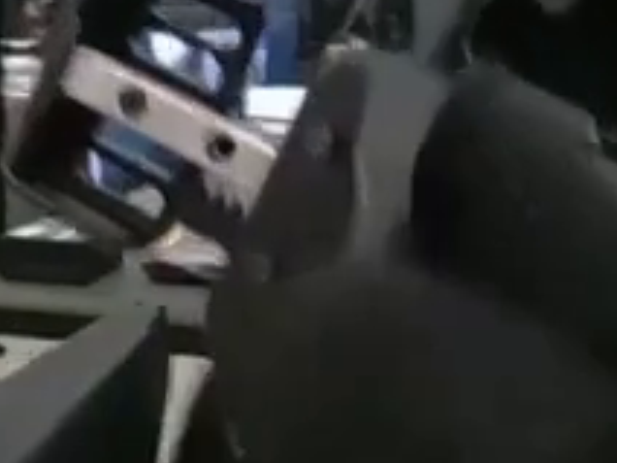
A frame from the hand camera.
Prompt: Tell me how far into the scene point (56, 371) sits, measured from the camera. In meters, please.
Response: 0.084 meters

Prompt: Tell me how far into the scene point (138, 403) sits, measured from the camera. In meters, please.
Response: 0.094 meters

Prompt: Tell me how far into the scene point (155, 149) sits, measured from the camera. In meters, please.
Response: 0.189 meters

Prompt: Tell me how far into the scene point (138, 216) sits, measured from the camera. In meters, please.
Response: 0.189 meters

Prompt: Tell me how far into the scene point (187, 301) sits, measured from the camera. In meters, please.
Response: 1.103 meters

